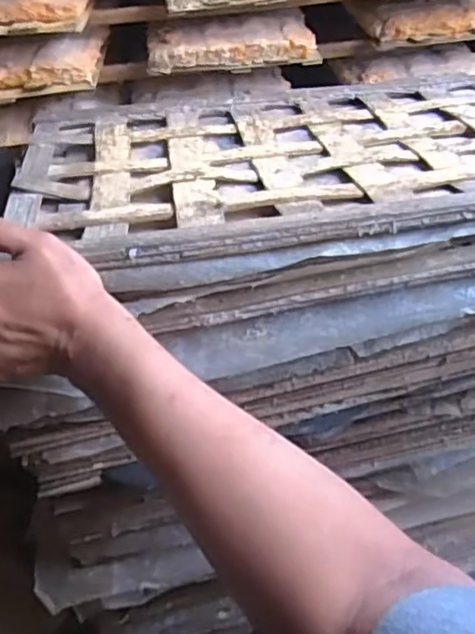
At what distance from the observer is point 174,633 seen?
28.27 inches

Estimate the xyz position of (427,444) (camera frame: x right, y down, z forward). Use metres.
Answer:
(0.182, 0.115, 0.611)

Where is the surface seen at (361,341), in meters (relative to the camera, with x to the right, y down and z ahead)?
(0.097, 0.016, 0.489)

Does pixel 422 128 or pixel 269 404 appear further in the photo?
pixel 422 128

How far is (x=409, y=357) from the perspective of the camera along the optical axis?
53.6 centimetres

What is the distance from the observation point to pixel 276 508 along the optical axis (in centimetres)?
33.0

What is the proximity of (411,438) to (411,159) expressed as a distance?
0.258 metres

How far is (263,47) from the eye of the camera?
2.519 ft

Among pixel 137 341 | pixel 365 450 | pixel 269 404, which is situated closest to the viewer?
pixel 137 341

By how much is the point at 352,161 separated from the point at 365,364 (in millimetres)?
178

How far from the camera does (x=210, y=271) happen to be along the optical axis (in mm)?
443

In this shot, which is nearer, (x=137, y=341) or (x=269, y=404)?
(x=137, y=341)

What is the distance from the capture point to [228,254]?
0.441 metres

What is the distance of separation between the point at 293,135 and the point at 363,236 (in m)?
0.213

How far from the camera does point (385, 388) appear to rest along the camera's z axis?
21.56 inches

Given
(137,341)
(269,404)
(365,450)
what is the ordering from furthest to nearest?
(365,450) → (269,404) → (137,341)

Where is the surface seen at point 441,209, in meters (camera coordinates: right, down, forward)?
(0.152, -0.080, 0.447)

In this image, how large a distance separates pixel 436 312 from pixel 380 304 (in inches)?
1.78

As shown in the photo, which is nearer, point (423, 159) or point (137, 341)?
point (137, 341)

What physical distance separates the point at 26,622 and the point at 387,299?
597 mm

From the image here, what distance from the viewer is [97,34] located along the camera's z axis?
0.792m

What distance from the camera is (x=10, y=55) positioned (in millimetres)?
759

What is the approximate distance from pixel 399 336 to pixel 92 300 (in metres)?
0.236
